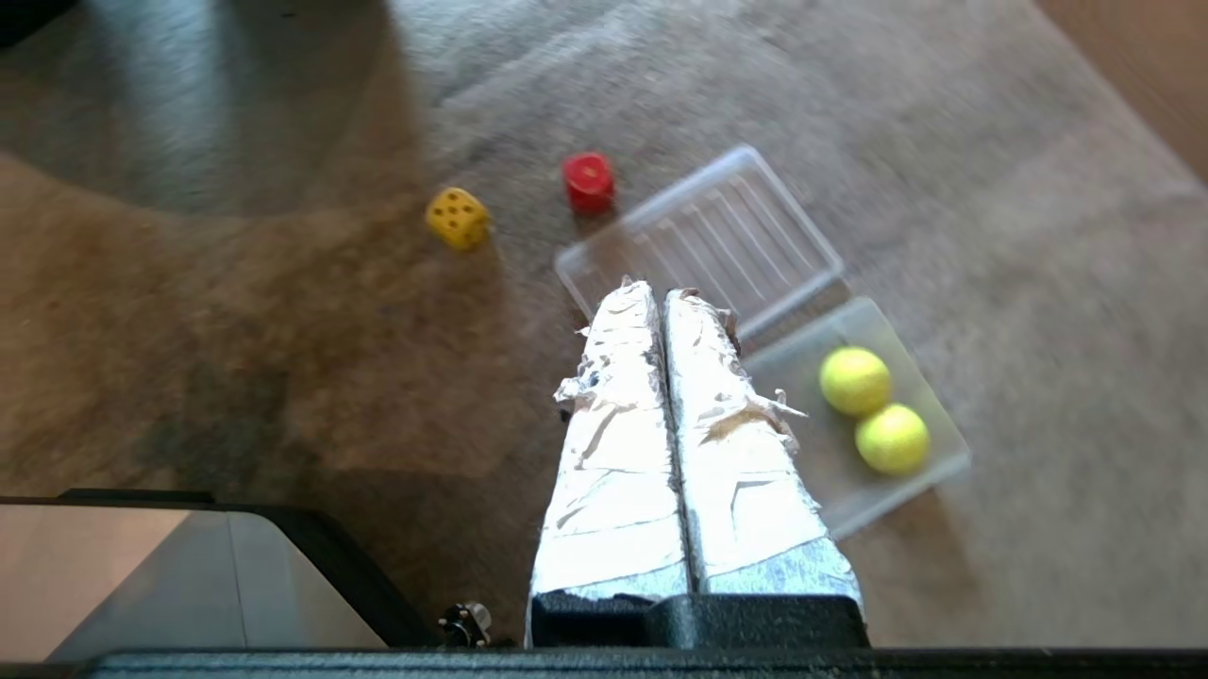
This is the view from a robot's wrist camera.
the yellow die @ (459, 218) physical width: 6.6 cm
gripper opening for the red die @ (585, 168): 5.0 cm
